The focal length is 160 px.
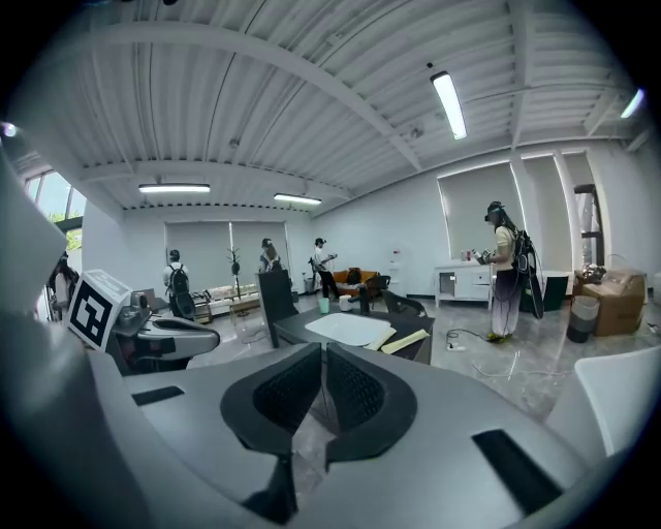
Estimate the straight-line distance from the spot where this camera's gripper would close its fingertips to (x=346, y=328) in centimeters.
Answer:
74.5

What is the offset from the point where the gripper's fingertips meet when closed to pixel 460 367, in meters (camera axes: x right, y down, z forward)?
(1.228, 0.895, 0.925)

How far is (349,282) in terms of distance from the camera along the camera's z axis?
411.5cm

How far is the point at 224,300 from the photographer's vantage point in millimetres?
3695

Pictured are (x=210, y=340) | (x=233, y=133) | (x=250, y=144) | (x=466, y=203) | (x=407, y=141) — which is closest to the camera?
(x=210, y=340)

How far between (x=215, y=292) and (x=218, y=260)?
87.3 centimetres

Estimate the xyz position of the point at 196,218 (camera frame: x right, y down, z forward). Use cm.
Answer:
(-336.6, -119.2, 322.9)

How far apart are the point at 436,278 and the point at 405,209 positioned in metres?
1.71

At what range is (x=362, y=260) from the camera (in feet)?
13.83

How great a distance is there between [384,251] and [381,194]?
55.82 inches

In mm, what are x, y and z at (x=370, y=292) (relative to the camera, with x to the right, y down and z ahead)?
(968, 644, 3494)

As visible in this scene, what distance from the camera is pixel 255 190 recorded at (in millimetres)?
3266

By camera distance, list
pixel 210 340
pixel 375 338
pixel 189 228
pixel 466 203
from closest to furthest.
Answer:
pixel 210 340 → pixel 375 338 → pixel 466 203 → pixel 189 228

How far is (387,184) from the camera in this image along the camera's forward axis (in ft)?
10.61

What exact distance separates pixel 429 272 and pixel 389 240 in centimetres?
116.1

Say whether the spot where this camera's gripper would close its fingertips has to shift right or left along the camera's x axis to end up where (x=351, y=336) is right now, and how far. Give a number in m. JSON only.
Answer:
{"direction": "right", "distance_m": 0.118}

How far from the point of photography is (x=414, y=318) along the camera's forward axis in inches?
28.78

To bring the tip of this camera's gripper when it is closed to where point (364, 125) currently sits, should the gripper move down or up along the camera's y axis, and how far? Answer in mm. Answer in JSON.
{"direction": "up", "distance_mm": 1993}

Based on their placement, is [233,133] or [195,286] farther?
[195,286]

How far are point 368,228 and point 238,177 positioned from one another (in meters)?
3.14

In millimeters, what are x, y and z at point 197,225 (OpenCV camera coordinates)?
(-3463, -1043, 3387)

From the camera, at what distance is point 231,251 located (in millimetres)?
3702

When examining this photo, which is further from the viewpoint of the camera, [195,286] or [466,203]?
[195,286]

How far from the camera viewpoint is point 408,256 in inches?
129.70

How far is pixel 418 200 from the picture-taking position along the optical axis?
297.8 cm

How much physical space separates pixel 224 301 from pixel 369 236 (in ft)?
13.73

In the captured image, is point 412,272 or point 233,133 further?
point 412,272
